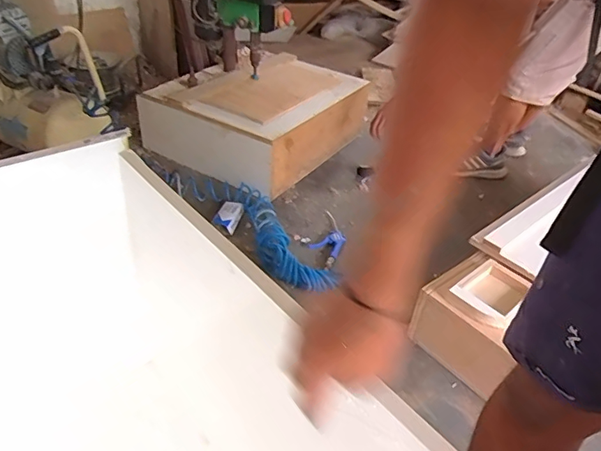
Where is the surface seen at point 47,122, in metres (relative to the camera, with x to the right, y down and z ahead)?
(-0.797, -0.323, 1.509)

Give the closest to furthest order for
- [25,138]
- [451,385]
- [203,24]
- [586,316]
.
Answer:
[586,316]
[451,385]
[25,138]
[203,24]

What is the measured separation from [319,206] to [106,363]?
3.030 ft

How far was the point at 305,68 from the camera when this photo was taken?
2.054 metres

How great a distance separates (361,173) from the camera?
181.2 centimetres

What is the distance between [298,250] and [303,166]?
0.432 m

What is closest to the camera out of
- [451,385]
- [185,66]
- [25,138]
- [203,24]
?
[451,385]

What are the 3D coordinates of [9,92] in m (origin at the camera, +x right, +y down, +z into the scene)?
(-0.934, -0.427, 1.536)

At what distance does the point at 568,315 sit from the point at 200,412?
0.719m

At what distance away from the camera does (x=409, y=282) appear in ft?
4.475

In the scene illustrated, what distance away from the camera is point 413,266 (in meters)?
1.380

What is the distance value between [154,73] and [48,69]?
1058 mm

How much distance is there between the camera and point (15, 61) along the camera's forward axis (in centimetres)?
138.6

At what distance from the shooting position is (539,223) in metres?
1.189

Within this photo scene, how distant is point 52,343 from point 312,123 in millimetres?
1134

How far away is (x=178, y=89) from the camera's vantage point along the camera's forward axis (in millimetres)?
1717

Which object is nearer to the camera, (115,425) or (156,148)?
(115,425)

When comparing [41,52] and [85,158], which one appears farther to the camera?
[41,52]

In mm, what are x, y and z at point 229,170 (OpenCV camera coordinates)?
(-267, -207, 1797)

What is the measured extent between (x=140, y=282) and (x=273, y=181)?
0.758 m

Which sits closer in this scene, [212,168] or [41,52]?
[41,52]

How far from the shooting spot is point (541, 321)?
491 millimetres

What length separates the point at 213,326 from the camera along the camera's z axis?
1.029 m
